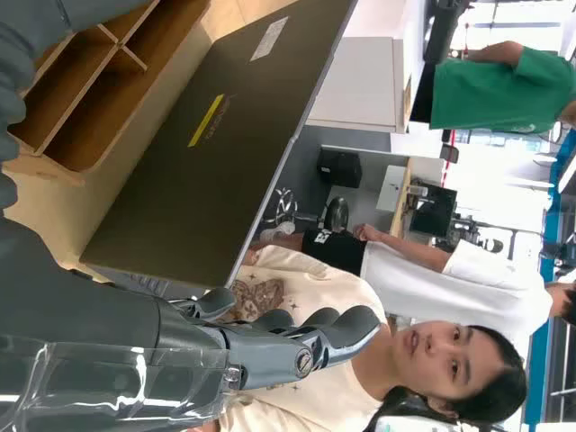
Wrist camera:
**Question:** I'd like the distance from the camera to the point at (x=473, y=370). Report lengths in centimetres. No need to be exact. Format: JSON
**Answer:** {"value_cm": 67}

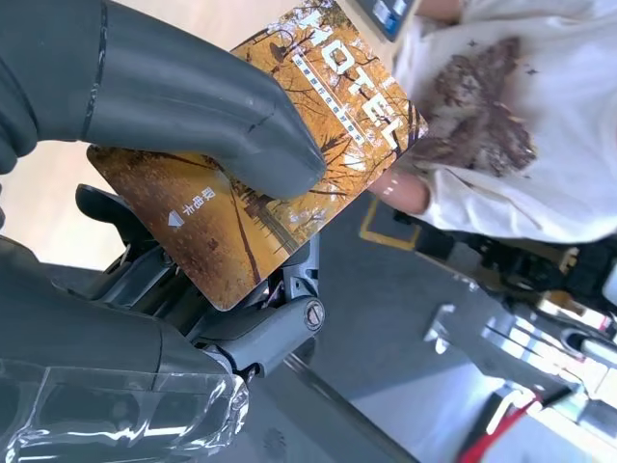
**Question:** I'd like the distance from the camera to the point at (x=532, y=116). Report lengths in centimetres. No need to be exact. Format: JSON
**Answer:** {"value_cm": 71}

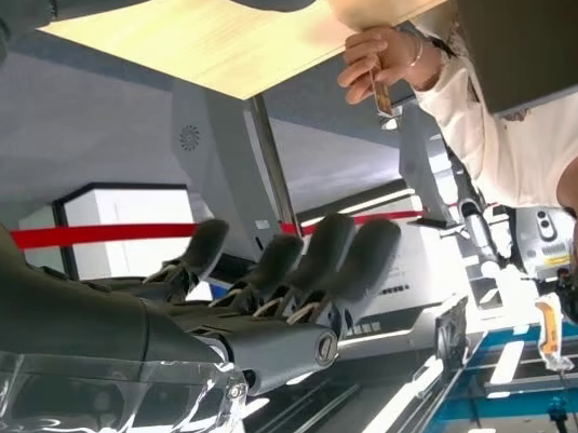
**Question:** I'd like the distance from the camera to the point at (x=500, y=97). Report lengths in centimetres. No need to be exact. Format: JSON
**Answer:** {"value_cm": 23}

